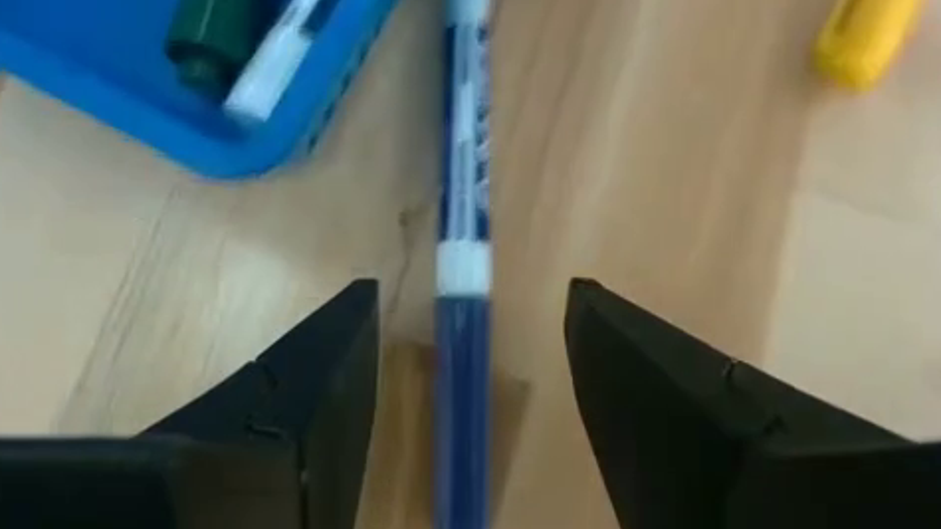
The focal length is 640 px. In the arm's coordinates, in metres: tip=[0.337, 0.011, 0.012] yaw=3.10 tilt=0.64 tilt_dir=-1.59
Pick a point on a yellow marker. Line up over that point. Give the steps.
Yellow marker: at (880, 6)
Where the gripper would land: (471, 322)
Gap right in the picture ≈ 0.093 m
Gap up in the picture ≈ 0.069 m
Picture right, in the arm's axes = (cos(yaw), sin(yaw)) = (cos(3.10), sin(3.10)) = (-0.999, 0.042)
Picture up, in the arm's axes = (-sin(yaw), cos(yaw)) = (-0.042, -0.999)
Move = gap right · picture right + gap up · picture up = 0.093 · (-0.999, 0.042) + 0.069 · (-0.042, -0.999) = (-0.096, -0.065) m
New position = tip + move = (0.337, 0.011) + (-0.096, -0.065) = (0.241, -0.054) m
Length of the move = √((-0.096)² + (-0.065)²) = 0.116 m
Lined up already (within 0.02 m)? 0.116 ≥ 0.02, so no
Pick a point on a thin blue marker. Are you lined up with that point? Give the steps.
Thin blue marker: at (462, 177)
Where the gripper would land: (471, 322)
Gap right in the picture ≈ -0.001 m
Gap up in the picture ≈ 0.030 m
Picture right, in the arm's axes = (cos(yaw), sin(yaw)) = (cos(3.10), sin(3.10)) = (-0.999, 0.042)
Picture up, in the arm's axes = (-sin(yaw), cos(yaw)) = (-0.042, -0.999)
Move = gap right · picture right + gap up · picture up = -0.001 · (-0.999, 0.042) + 0.030 · (-0.042, -0.999) = (0.000, -0.030) m
New position = tip + move = (0.337, 0.011) + (0.000, -0.030) = (0.337, -0.019) m
Length of the move = √(0.000² + (-0.030)²) = 0.030 m
Lined up (within 0.02 m)? 0.030 ≥ 0.02, so no
